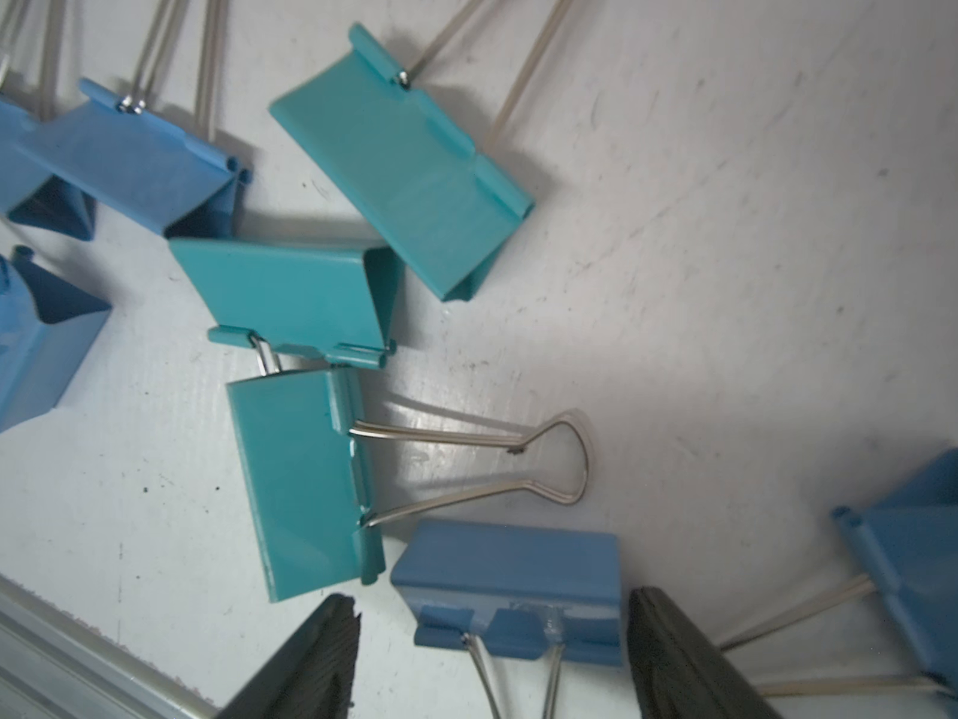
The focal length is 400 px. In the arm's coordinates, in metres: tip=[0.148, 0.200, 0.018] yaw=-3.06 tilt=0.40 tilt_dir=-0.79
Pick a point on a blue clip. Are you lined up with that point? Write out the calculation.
Blue clip: pixel (511, 568)
Where the gripper would land: (476, 604)
Offset right in the image ≈ 0.008 m
Offset up in the image ≈ 0.013 m
Image right, in the arm's axes = (cos(yaw), sin(yaw)) = (cos(-3.06), sin(-3.06)) = (-0.997, -0.082)
Image up, in the arm's axes = (-sin(yaw), cos(yaw)) = (0.082, -0.997)
Move = offset right × image right + offset up × image up = 0.008 × (-0.997, -0.082) + 0.013 × (0.082, -0.997) = (-0.007, -0.014) m
New position = tip + move = (0.148, 0.200) + (-0.007, -0.014) = (0.141, 0.186) m
Length of the move = √((-0.007)² + (-0.014)²) = 0.016 m
Lined up (within 0.02 m)? 0.016 < 0.02, so yes
